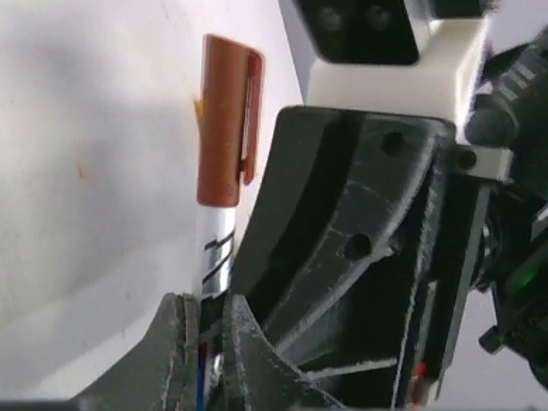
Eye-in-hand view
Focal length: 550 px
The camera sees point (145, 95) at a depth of 283mm.
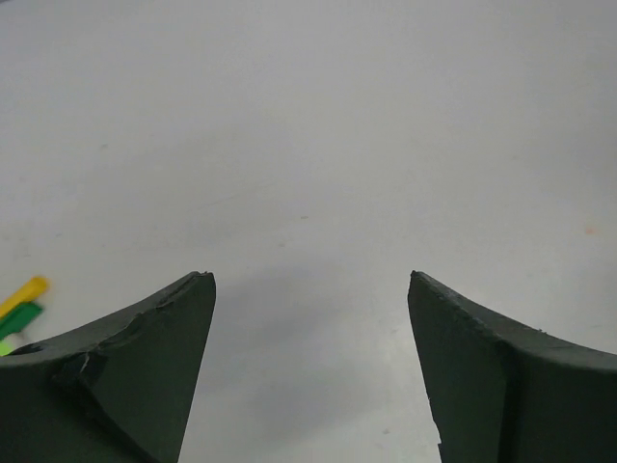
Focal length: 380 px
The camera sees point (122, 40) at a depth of 333mm.
